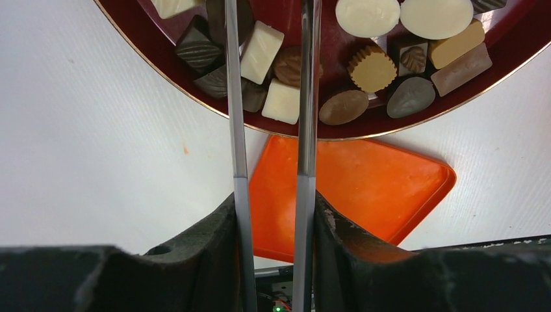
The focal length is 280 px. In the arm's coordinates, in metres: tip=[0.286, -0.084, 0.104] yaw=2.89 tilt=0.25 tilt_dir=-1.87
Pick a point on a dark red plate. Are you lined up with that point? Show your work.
Dark red plate: pixel (517, 25)
Where the gripper would land: (275, 126)
Offset right in the picture ≈ 0.159 m
Offset up in the picture ≈ 0.064 m
Picture right, in the arm's axes = (cos(yaw), sin(yaw)) = (cos(2.89), sin(2.89)) = (-0.969, 0.249)
Picture up, in the arm's axes = (-sin(yaw), cos(yaw)) = (-0.249, -0.969)
Move = offset right × picture right + offset up × picture up = 0.159 × (-0.969, 0.249) + 0.064 × (-0.249, -0.969) = (-0.170, -0.022) m
Goal = tip + move = (0.286, -0.084) + (-0.170, -0.022) = (0.116, -0.106) m
Distance to move = √((-0.170)² + (-0.022)²) = 0.171 m
Lined up (within 0.02 m)? 0.171 ≥ 0.02, so no
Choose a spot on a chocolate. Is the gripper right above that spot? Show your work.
Chocolate: pixel (473, 63)
Where the gripper would land: (275, 126)
Offset right in the picture ≈ 0.132 m
Offset up in the picture ≈ 0.043 m
Picture right, in the arm's axes = (cos(yaw), sin(yaw)) = (cos(2.89), sin(2.89)) = (-0.969, 0.249)
Picture up, in the arm's axes = (-sin(yaw), cos(yaw)) = (-0.249, -0.969)
Move = offset right × picture right + offset up × picture up = 0.132 × (-0.969, 0.249) + 0.043 × (-0.249, -0.969) = (-0.139, -0.009) m
Goal = tip + move = (0.286, -0.084) + (-0.139, -0.009) = (0.147, -0.093) m
Distance to move = √((-0.139)² + (-0.009)²) = 0.139 m
Lined up (within 0.02 m)? 0.139 ≥ 0.02, so no
